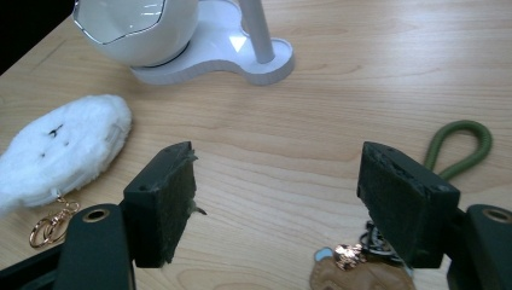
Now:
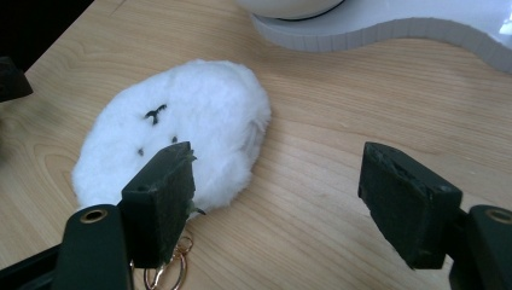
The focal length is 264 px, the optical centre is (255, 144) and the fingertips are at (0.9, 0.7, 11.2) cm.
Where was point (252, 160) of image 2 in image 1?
[117, 147]
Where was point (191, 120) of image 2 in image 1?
[77, 129]
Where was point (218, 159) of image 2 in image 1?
[88, 145]
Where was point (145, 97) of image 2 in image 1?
[48, 122]
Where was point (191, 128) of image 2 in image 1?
[77, 134]
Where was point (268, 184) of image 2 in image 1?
[129, 162]
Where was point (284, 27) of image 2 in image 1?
[147, 71]
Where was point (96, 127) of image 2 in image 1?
[10, 145]
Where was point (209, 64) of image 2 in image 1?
[94, 97]
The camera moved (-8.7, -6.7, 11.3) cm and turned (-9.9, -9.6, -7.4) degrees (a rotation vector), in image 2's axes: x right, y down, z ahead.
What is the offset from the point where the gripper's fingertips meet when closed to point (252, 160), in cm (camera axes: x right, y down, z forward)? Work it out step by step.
Same point in image 1: (117, 147)
Lens distortion: small
Corrected for the turn = (117, 147) rotated by (9.9, 9.6, 7.4) degrees = (171, 88)
Parallax in x = 171 − 252 = -81 px
Pixels from centre = 171 − 255 = -84 px
Depth = (focal length × move right − pixels from centre × move ahead) ÷ parallax = (264 × (-8.7) − (-84) × 11.3) ÷ (-81) = (-2296.8 − (-949.2)) ÷ (-81) = -1347.6 ÷ (-81) = 16.6 cm
Right of the camera = (x − centre x) × depth ÷ focal length = (252 − 255) × 16.6 ÷ 264 = -0.2 cm
Down from the camera = (y − centre y) × depth ÷ focal length = (160 − 144) × 16.6 ÷ 264 = 1.0 cm
From the fingertips = (right, down, depth) − fingertips = (-0.2, 1.0, 16.6) − (0.9, 0.7, 11.2) = (-1.1, 0.3, 5.4) cm
Would the fingertips close on that exact spot? no
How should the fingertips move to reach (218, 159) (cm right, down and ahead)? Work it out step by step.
Same point in image 1: (88, 145)
Lens distortion: small
Corrected for the turn = (88, 145) rotated by (9.9, 9.6, 7.4) degrees = (146, 83)
Parallax in y = 83 − 159 = -76 px
Pixels from centre = 83 − 144 = -61 px
Depth = (focal length × move down − pixels from centre × move ahead) ÷ parallax = (264 × (-6.7) − (-61) × 11.3) ÷ (-76) = (-1768.8 − (-689.3)) ÷ (-76) = -1079.5 ÷ (-76) = 14.2 cm
Right of the camera = (x − centre x) × depth ÷ focal length = (218 − 255) × 14.2 ÷ 264 = -2.0 cm
Down from the camera = (y − centre y) × depth ÷ focal length = (159 − 144) × 14.2 ÷ 264 = 0.8 cm
From the fingertips = (right, down, depth) − fingertips = (-2.0, 0.8, 14.2) − (0.9, 0.7, 11.2) = (-2.9, 0.1, 3.0) cm
Would the fingertips close on that exact spot? no
